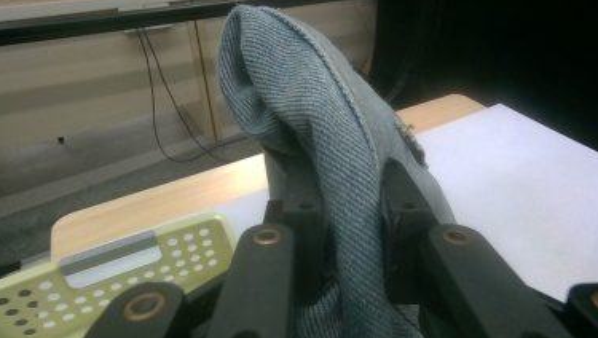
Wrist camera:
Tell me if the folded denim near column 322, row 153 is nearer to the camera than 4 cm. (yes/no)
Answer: No
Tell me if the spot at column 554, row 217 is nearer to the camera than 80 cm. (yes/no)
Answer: Yes
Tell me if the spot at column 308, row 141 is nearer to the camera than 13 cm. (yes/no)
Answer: Yes
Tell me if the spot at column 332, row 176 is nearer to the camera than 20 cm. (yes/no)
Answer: Yes
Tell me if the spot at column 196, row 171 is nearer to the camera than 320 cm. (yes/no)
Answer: Yes
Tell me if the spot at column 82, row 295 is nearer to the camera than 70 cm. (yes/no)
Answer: Yes
